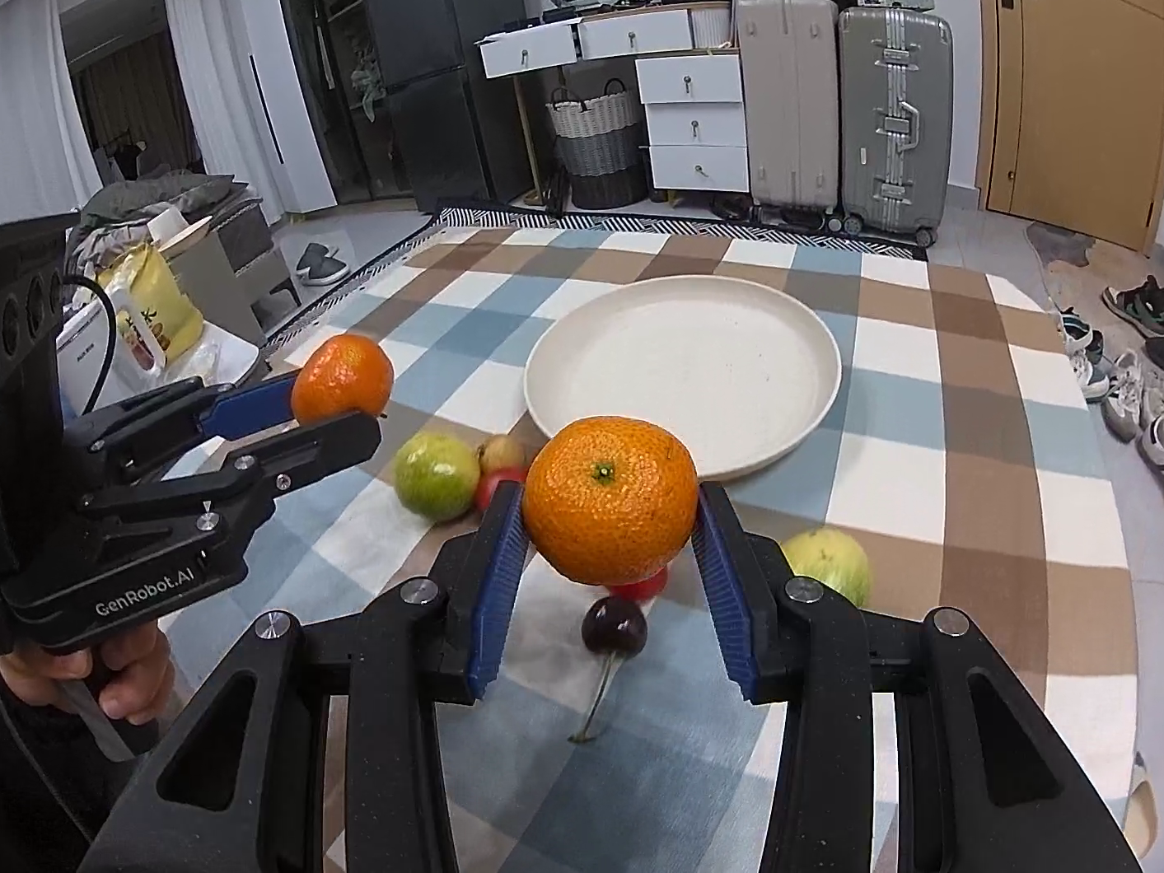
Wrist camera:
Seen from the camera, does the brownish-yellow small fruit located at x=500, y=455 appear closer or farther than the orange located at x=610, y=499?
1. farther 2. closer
1
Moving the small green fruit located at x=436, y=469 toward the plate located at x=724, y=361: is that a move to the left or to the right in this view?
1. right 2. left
1
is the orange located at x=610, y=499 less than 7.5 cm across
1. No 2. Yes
2
